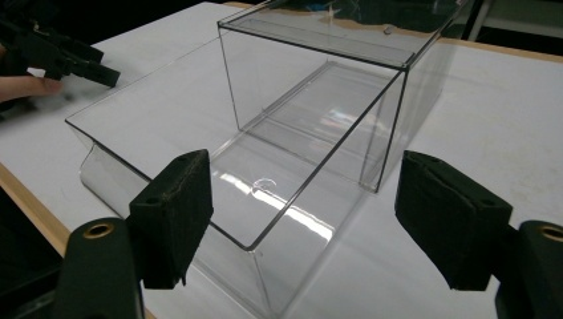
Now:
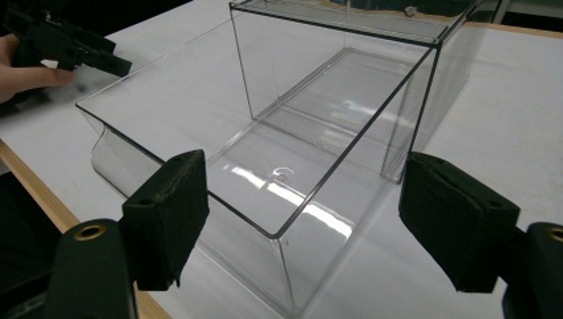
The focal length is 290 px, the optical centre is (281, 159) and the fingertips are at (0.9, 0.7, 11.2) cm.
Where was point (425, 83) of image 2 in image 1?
[396, 101]
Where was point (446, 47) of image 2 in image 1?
[416, 67]
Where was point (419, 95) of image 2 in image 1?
[391, 111]
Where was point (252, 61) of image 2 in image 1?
[239, 75]
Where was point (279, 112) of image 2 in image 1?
[263, 124]
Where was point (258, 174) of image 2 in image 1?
[244, 182]
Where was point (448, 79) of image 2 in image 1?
[421, 93]
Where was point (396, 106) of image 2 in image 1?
[370, 123]
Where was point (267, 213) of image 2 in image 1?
[249, 222]
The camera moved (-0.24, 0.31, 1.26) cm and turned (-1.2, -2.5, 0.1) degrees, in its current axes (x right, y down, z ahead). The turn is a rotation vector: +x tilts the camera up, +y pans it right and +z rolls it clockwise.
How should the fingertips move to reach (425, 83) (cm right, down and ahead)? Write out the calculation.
Match in image 1: (396, 101)
Lens distortion: small
Without the rotation = (396, 101) rotated by (1.2, 2.5, -0.1) degrees = (411, 93)
Disparity in x = 411 − 425 = -14 px
Pixels from centre = 411 − 281 = 130 px
Depth = (focal length × move right − pixels from centre × move ahead) / disparity = (290 × (-0.24) − 130 × 1.26) / (-14) = (-69.6 − 163.8) / (-14) = -233.4 / (-14) = 16.7 cm
Right of the camera = (x − centre x) × depth / focal length = (425 − 281) × 16.7 / 290 = 8.3 cm
Down from the camera = (y − centre y) × depth / focal length = (83 − 159) × 16.7 / 290 = -4.4 cm
Offset = (right, down, depth) − fingertips = (8.3, -4.4, 16.7) − (0.9, 0.7, 11.2) = (7.4, -5.1, 5.5) cm
Between the fingers? no
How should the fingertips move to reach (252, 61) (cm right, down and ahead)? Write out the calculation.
Match in image 1: (239, 75)
Lens distortion: small
Without the rotation = (239, 75) rotated by (1.2, 2.5, -0.1) degrees = (251, 69)
Disparity in y = 69 − 61 = 8 px, too small to triangulate
Estimated depth ≈ 25.2 cm
Right of the camera = (x − centre x) × depth / focal length = (252 − 281) × 25.2 / 290 = -2.5 cm
Down from the camera = (y − centre y) × depth / focal length = (61 − 159) × 25.2 / 290 = -8.5 cm
Offset = (right, down, depth) − fingertips = (-2.5, -8.5, 25.2) − (0.9, 0.7, 11.2) = (-3.4, -9.2, 14.0) cm
Between the fingers? no
